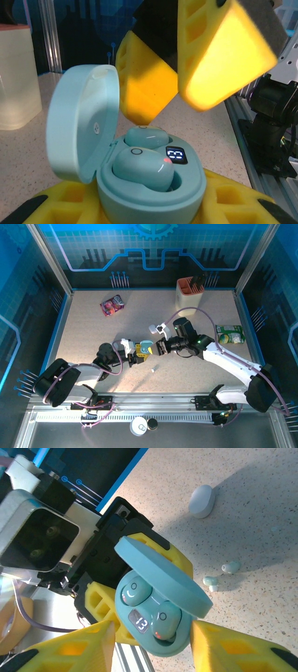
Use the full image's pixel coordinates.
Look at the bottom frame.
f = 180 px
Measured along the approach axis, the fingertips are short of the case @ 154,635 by 0.6 centimetres.
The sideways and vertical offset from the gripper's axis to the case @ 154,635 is 0.1 centimetres to the right and 1.1 centimetres down.
